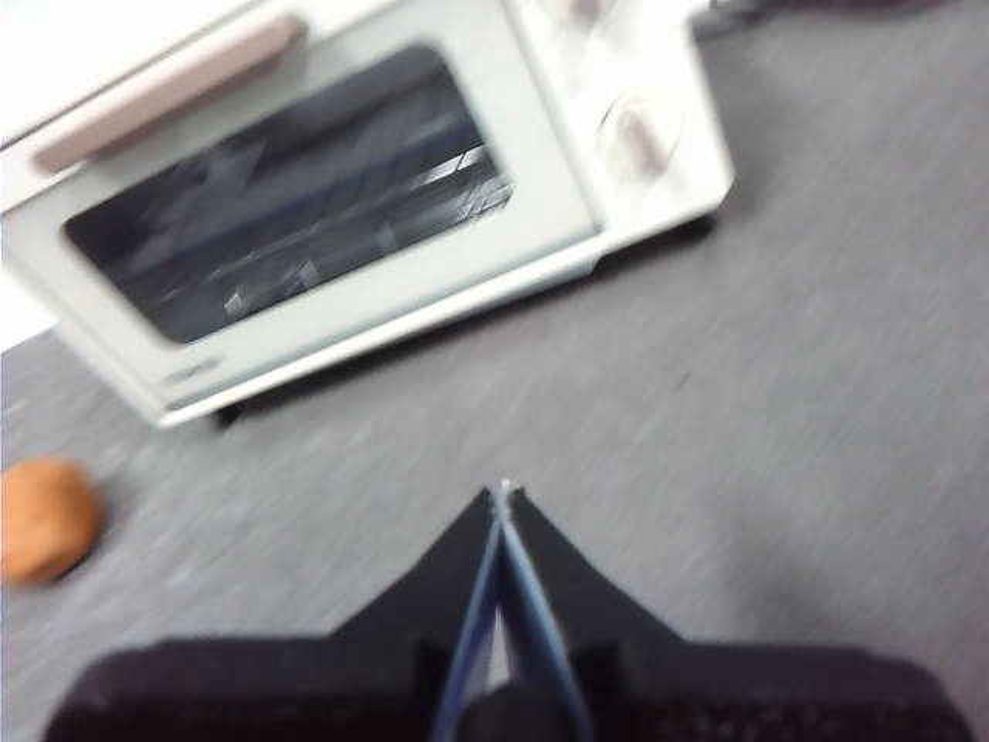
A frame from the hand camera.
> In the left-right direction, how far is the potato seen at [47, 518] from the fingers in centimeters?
Maybe 25.2 cm left.
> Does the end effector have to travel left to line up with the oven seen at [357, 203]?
yes
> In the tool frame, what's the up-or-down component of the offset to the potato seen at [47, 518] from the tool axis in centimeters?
14.4 cm down in the wrist view.
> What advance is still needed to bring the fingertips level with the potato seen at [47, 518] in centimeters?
Estimated 21.4 cm.
